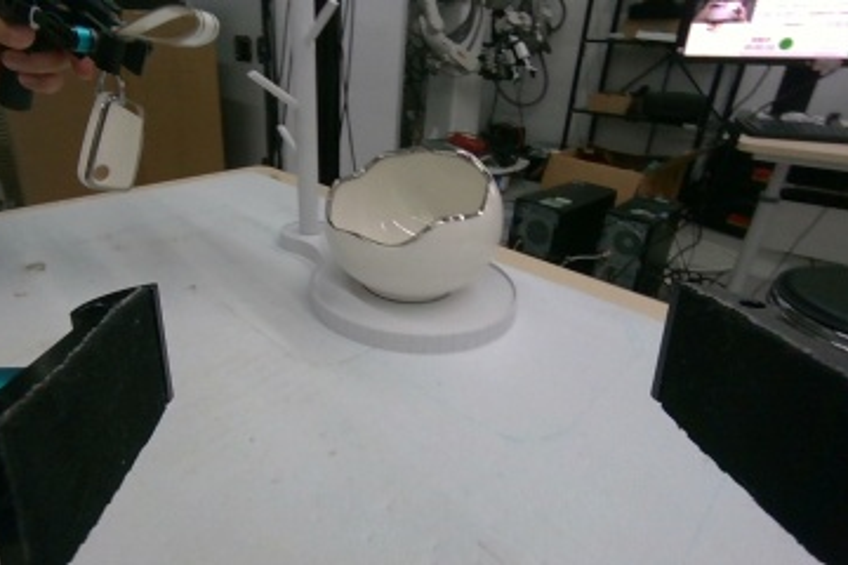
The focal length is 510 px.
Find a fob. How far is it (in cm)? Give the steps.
Position in the image: (109, 142)
Opposite edges: (101, 189), (126, 94)
Size in the image = sqrt((126 - 101)^2 + (189 - 94)^2) = 98 px
True size ≈ 6.7 cm
Depth = focal length * true size / size in the image = 510 * 6.7 / 98 = 34.9 cm
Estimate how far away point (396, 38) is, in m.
2.311
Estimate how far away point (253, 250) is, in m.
0.509
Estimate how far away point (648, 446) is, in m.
0.276
